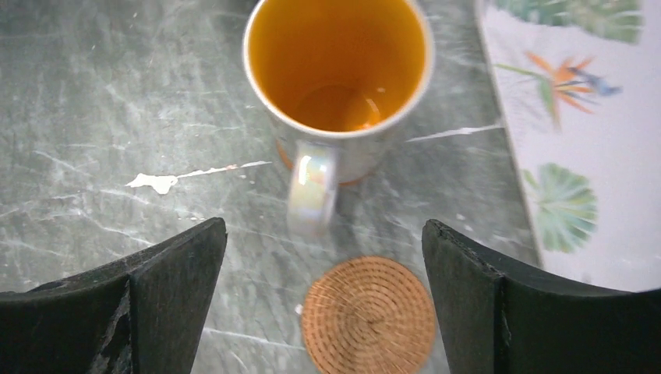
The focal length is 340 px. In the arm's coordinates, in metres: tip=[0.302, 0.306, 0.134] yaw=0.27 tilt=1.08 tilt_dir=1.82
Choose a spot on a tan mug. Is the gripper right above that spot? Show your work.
Tan mug: pixel (338, 54)
Spot straight below the gripper: (323, 230)
Gap right in the image ≈ 0.009 m
Gap up in the image ≈ 0.116 m
Image right, in the arm's axes = (cos(yaw), sin(yaw)) = (cos(0.27), sin(0.27)) = (0.964, 0.267)
Image up, in the arm's axes = (-sin(yaw), cos(yaw)) = (-0.267, 0.964)
Move = gap right × image right + gap up × image up = 0.009 × (0.964, 0.267) + 0.116 × (-0.267, 0.964) = (-0.022, 0.114) m
New position = tip + move = (0.302, 0.306) + (-0.022, 0.114) = (0.280, 0.420) m
Distance to move = √((-0.022)² + 0.114²) = 0.116 m
Lined up (within 0.02 m)? 0.116 ≥ 0.02, so no
